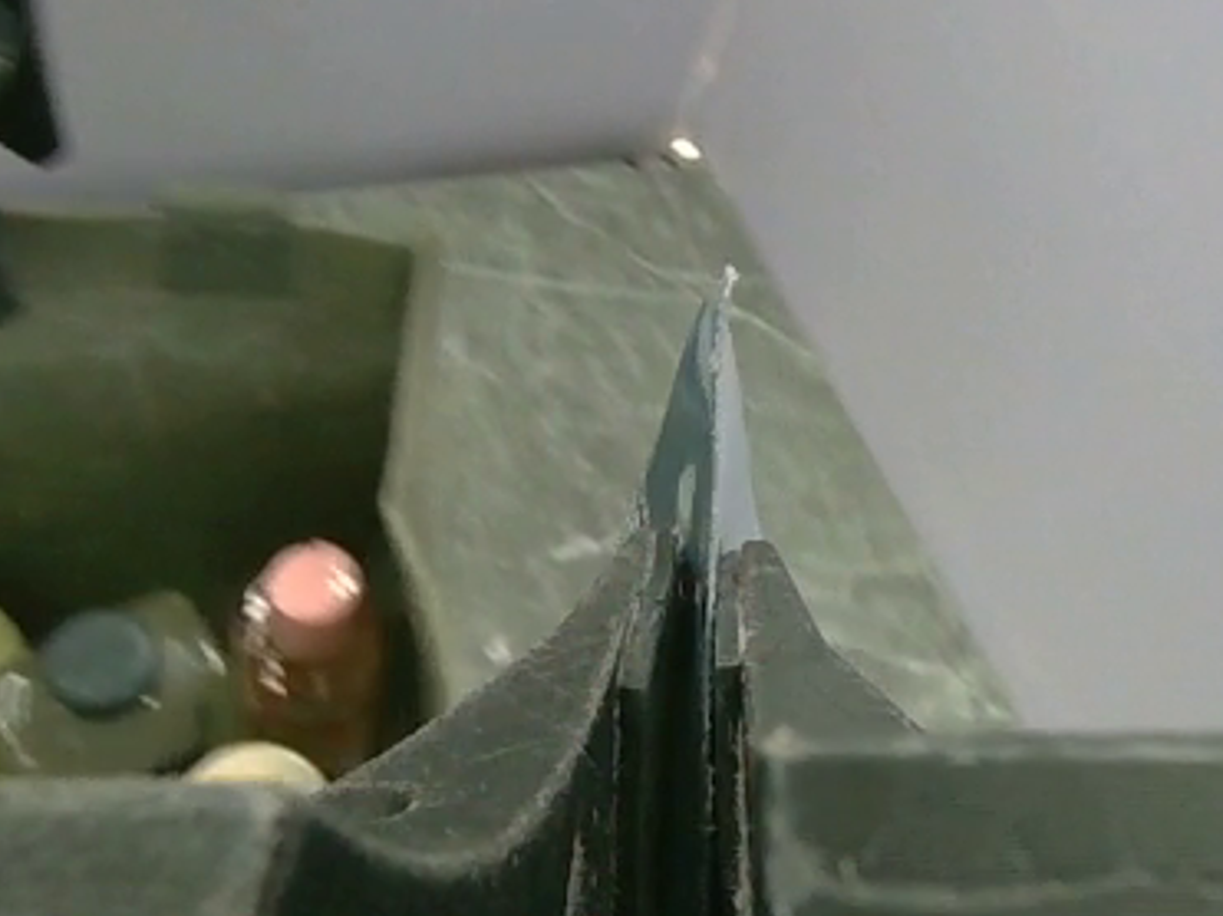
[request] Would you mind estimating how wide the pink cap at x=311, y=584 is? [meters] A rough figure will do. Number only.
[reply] 0.03
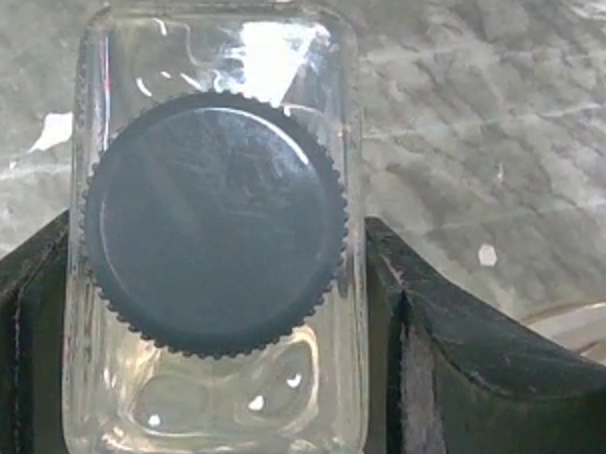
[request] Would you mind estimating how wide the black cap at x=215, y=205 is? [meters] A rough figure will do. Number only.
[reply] 0.04
